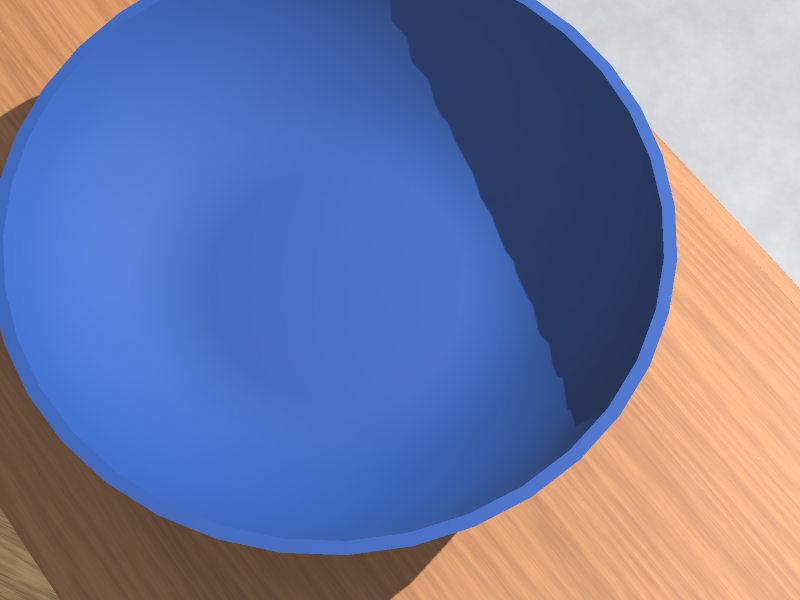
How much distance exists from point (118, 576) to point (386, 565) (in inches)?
2.41

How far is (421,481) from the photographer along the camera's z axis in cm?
35.2

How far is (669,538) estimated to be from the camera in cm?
36.1

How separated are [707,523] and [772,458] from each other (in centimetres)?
2.3

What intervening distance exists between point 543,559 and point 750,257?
0.095 m

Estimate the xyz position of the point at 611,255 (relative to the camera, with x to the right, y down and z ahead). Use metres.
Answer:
(0.050, -0.011, 0.369)

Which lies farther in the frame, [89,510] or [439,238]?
[439,238]

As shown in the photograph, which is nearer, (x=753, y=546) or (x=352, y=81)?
(x=753, y=546)

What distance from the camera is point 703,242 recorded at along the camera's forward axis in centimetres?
39.3

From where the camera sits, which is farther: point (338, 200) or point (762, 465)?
point (338, 200)

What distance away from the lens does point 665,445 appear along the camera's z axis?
1.215 feet

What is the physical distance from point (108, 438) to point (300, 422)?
0.047 meters

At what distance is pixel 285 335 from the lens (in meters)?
0.377

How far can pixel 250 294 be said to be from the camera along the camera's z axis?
1.253 feet

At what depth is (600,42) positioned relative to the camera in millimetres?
1936

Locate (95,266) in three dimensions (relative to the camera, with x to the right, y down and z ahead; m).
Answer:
(-0.073, -0.008, 0.374)

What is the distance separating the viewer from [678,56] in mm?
1928

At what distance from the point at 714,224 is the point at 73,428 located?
16.8 centimetres

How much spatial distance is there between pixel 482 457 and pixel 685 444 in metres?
0.052

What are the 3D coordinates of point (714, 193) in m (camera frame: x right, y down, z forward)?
(0.372, -0.126, 1.847)

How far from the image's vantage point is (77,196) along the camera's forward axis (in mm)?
376
